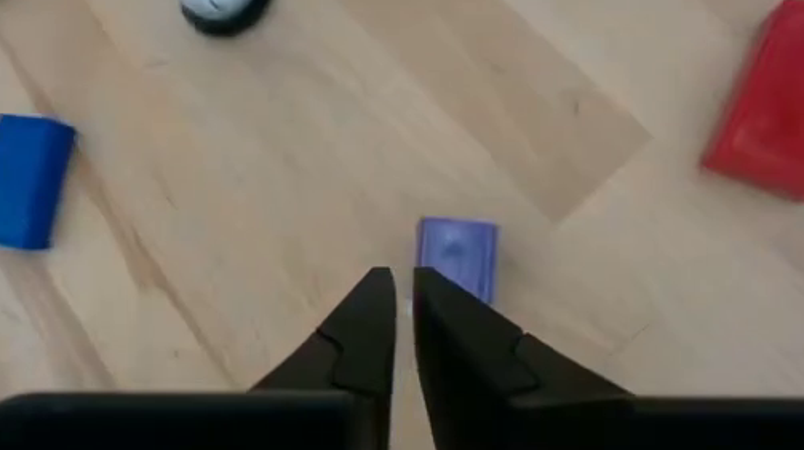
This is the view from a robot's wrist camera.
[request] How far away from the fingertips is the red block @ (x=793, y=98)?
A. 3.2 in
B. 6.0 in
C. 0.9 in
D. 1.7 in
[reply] B.
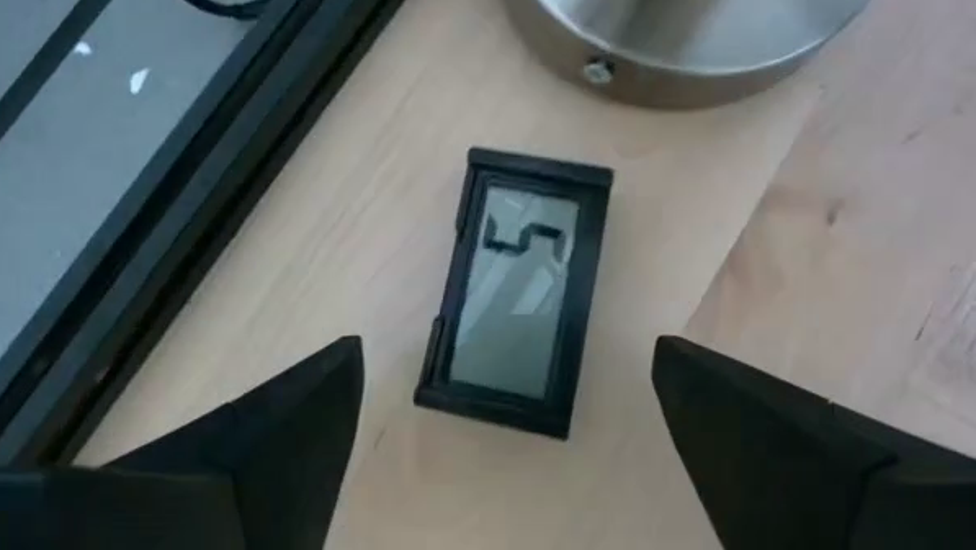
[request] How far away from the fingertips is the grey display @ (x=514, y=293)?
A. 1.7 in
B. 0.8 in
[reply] B.
